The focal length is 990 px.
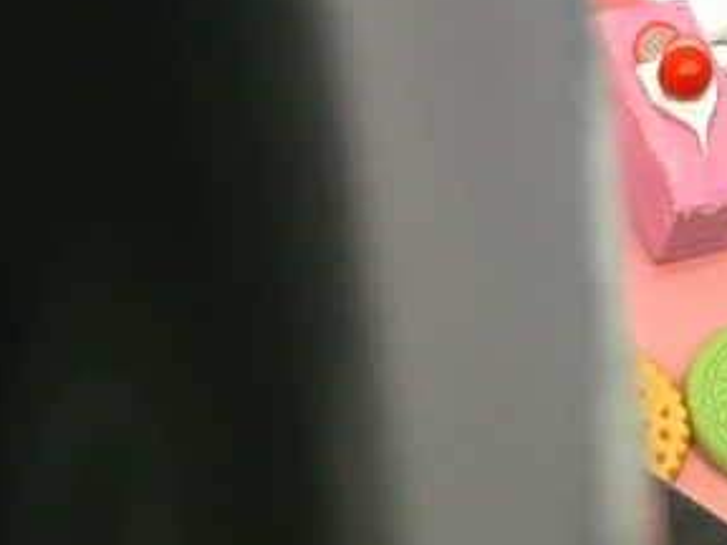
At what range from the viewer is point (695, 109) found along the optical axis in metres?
0.25

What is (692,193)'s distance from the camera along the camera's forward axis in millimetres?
248

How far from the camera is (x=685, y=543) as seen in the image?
0.269 feet

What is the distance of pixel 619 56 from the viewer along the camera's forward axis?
263 mm

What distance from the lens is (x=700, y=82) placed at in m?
0.25

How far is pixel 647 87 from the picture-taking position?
0.841ft

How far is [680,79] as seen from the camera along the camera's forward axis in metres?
0.25

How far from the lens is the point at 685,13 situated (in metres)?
0.27
